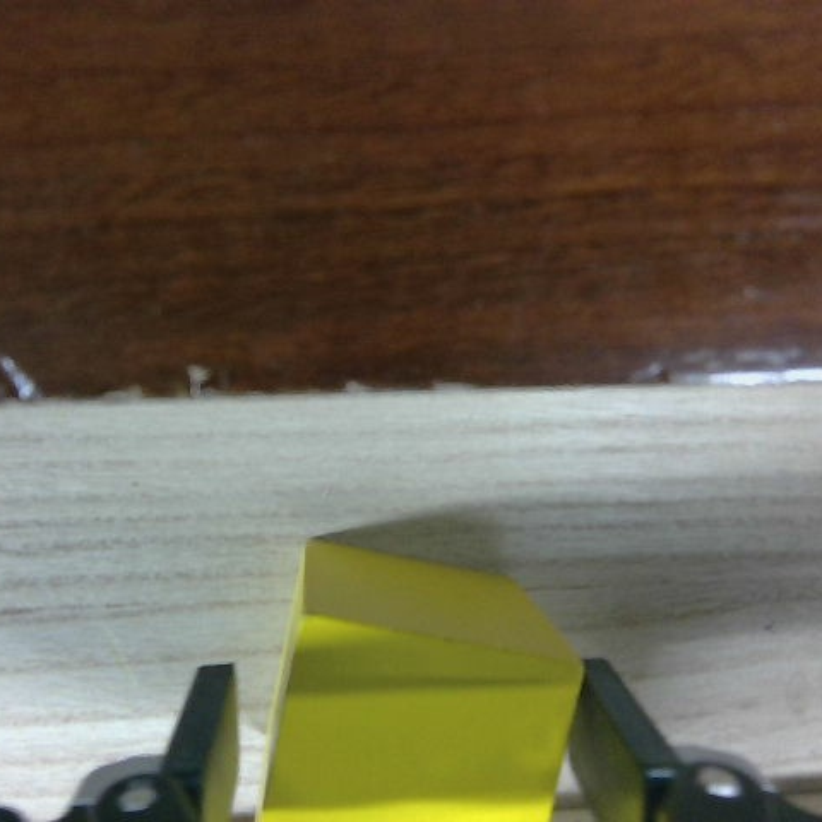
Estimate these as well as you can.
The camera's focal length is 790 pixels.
[request] For the fingers to point straight at the block, how much horizontal and vertical travel is needed?
[reply] Right: 0.3 centimeters; up: 1.3 centimeters
[request] Distance of the block from the lens?
[reply] 13.3 centimeters
